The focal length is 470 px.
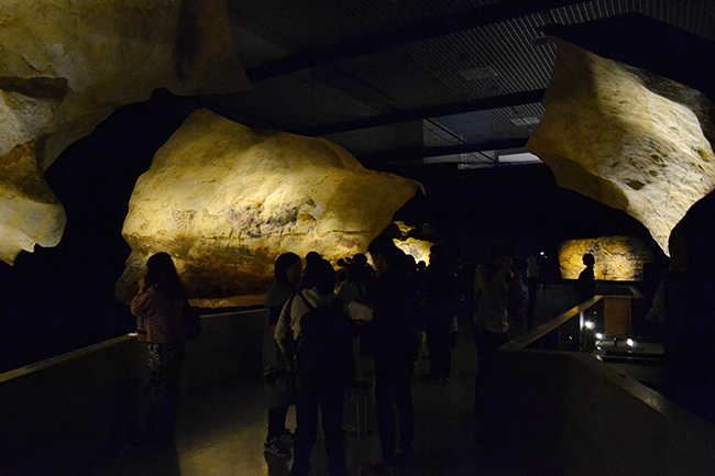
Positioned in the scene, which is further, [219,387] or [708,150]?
[219,387]

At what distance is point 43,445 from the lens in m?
2.67

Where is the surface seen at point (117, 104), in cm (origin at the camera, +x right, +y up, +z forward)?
(-145, 80, 285)

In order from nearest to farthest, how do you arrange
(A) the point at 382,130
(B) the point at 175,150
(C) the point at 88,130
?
(C) the point at 88,130 → (B) the point at 175,150 → (A) the point at 382,130

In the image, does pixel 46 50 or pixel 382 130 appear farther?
pixel 382 130

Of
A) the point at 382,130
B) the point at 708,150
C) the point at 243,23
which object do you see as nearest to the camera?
the point at 708,150

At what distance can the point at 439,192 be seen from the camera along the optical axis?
33.8 ft

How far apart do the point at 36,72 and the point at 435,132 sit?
618cm

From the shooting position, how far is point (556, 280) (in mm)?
10492

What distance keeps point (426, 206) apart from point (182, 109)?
6.38 metres

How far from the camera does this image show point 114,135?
5.56 m

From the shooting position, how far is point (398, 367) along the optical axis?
2.89 metres

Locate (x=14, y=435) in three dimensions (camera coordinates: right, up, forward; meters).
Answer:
(-1.78, -1.03, 2.46)

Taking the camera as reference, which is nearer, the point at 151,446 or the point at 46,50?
the point at 46,50

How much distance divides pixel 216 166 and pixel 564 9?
369 centimetres

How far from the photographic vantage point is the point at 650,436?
1.72 m

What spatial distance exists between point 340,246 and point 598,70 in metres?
2.85

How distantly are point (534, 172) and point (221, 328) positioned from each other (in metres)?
6.94

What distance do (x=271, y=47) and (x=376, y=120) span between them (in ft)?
7.52

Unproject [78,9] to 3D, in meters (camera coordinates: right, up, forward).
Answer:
(-1.35, 1.11, 2.29)

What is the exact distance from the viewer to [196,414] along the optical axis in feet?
13.3

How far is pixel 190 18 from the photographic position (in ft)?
9.21

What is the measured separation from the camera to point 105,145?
17.9 feet
